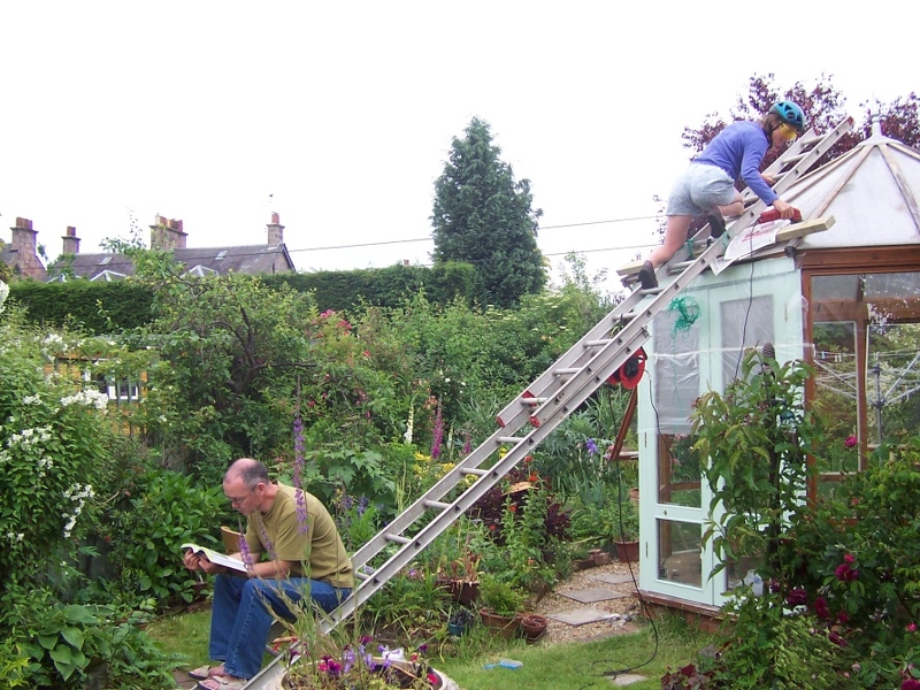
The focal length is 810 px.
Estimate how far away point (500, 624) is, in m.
5.637
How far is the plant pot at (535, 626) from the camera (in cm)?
563.7
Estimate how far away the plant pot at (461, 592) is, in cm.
574.6
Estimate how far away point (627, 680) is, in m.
4.844
